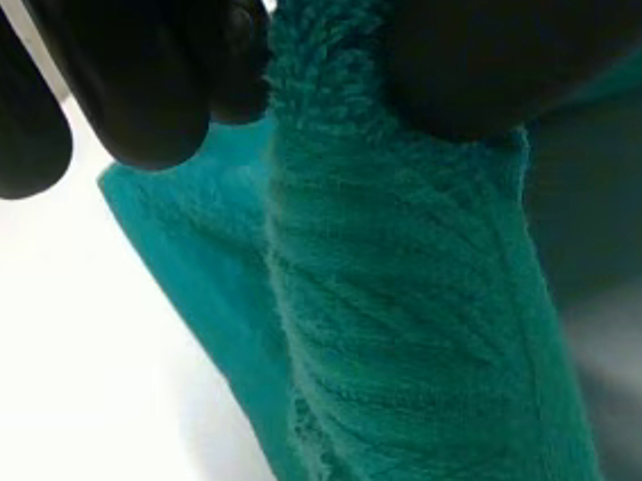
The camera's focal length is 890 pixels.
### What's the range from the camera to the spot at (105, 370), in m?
Around 0.329 m

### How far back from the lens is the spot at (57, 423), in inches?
Around 12.9 in

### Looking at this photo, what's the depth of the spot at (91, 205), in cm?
Around 44.9 cm

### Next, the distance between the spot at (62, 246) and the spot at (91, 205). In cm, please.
Around 2.6 cm

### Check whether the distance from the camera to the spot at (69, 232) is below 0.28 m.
No

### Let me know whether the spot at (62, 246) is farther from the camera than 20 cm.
Yes

